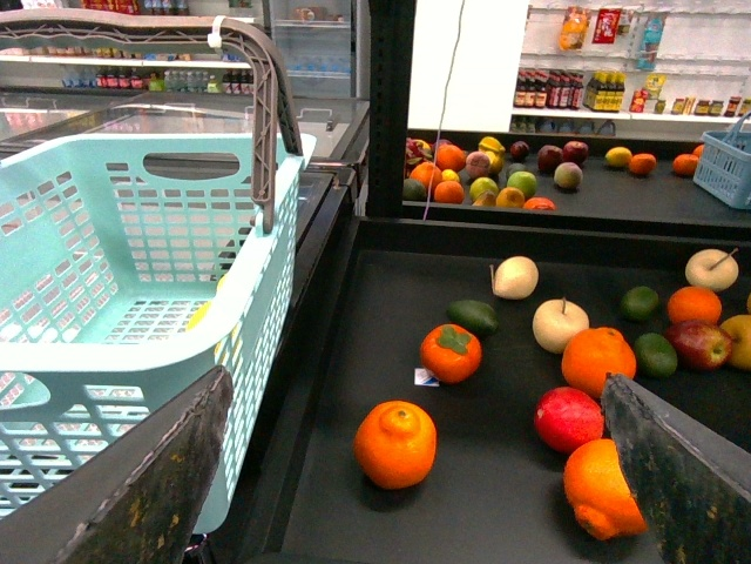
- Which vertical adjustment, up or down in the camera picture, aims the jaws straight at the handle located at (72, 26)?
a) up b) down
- a
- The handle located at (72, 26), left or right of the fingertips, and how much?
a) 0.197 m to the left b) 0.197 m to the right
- a
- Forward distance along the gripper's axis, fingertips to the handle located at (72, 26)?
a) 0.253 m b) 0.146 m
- a
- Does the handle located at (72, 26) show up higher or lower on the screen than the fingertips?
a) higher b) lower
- a
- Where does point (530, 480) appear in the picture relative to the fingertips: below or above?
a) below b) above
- a
